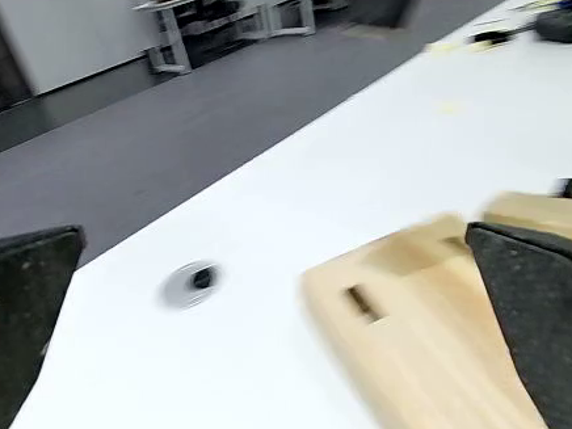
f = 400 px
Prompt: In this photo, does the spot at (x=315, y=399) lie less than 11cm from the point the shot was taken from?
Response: No

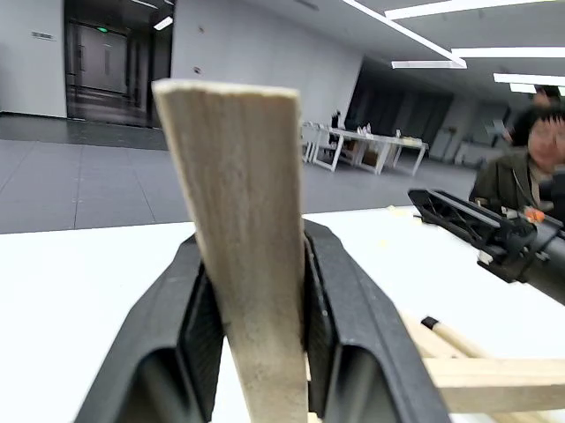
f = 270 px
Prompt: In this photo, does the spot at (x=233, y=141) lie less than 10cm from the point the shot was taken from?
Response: Yes

